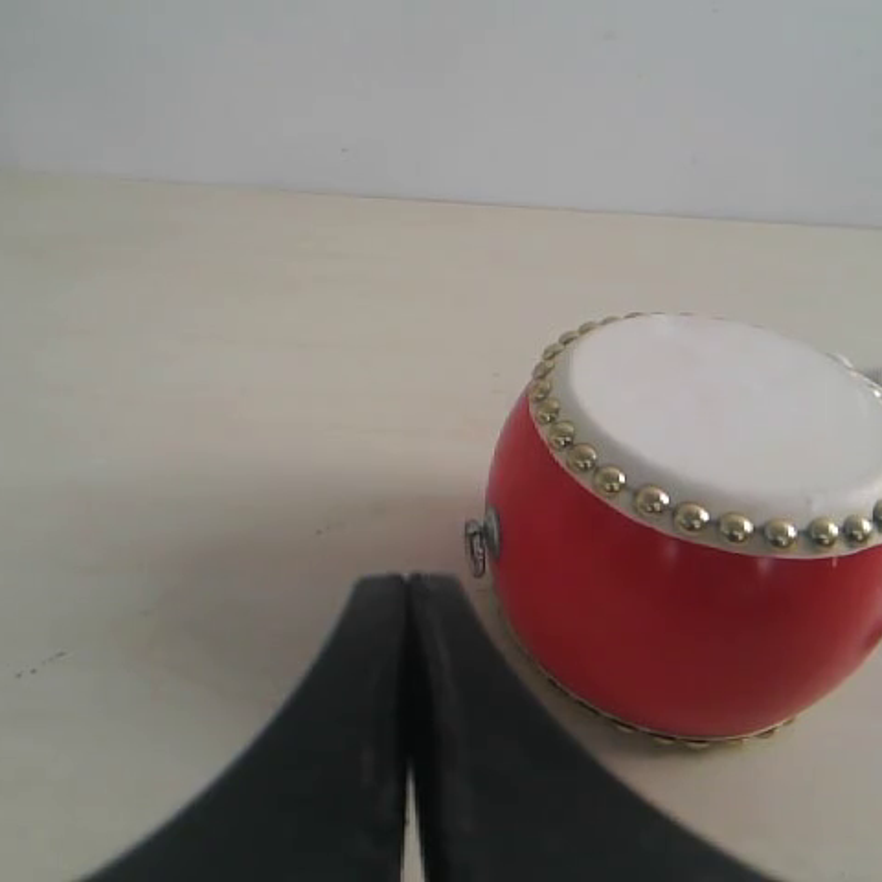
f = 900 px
With respect to the fingers, the red drum @ (701, 531) is located on the right.
The red drum @ (701, 531) has a depth from the camera of 23 cm.
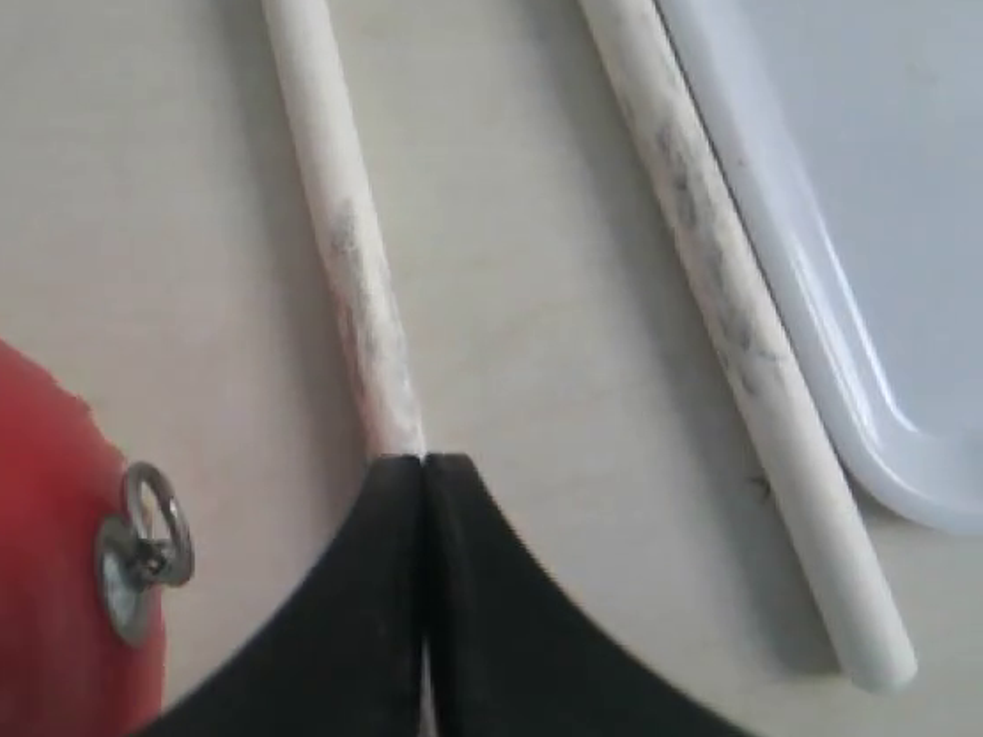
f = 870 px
With respect to the fingers, the drumstick @ (835, 551) is located on the right.
The drumstick @ (835, 551) has a depth from the camera of 18 cm.
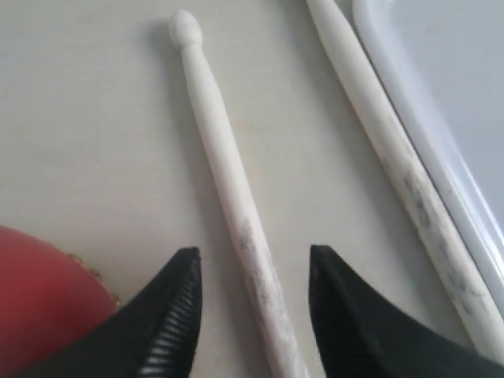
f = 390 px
The drumstick @ (242, 216) has a depth from the camera of 16 cm.
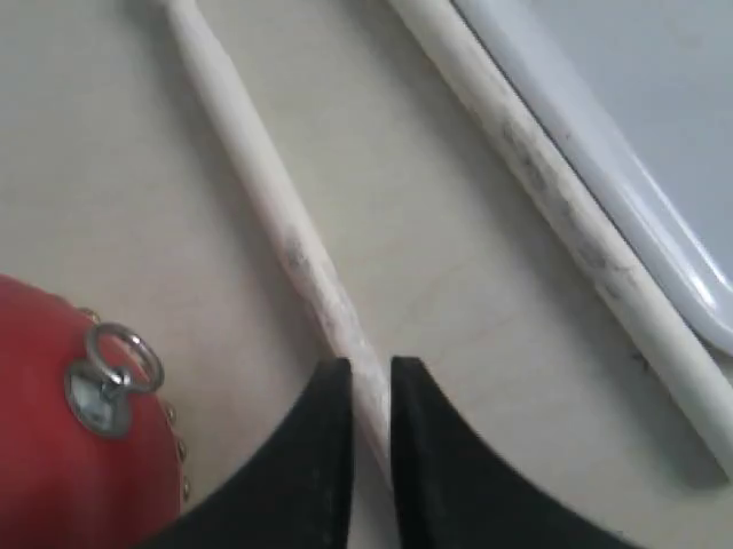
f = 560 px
The drumstick @ (306, 262) has a depth from the camera of 17 cm.
